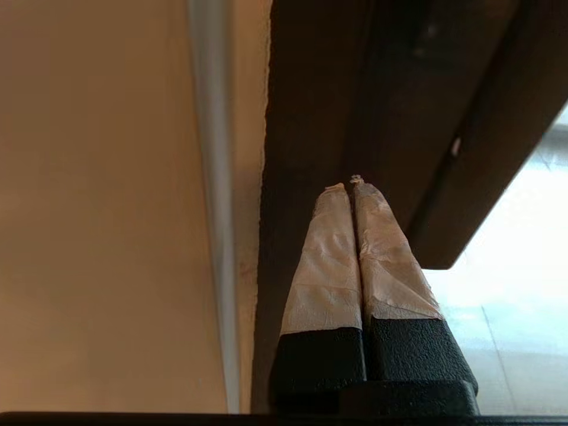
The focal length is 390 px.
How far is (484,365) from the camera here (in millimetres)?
1142

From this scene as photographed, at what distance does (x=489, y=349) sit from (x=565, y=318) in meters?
0.368

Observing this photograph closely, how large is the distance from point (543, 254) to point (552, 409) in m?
0.652

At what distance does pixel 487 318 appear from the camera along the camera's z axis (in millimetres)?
1260

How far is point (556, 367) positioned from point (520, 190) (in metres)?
0.854

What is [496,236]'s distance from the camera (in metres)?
1.520

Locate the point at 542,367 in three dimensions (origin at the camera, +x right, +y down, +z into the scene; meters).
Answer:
(0.823, 0.491, 1.144)

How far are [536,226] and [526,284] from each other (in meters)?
0.348

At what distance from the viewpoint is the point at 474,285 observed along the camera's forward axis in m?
1.348

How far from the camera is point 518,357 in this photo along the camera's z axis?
1.160m

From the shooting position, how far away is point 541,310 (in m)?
1.294

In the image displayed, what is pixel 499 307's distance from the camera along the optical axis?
1294 mm

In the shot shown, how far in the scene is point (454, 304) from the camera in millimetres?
1285

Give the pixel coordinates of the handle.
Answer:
(486, 136)

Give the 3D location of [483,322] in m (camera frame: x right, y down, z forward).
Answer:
(0.677, 0.371, 1.247)
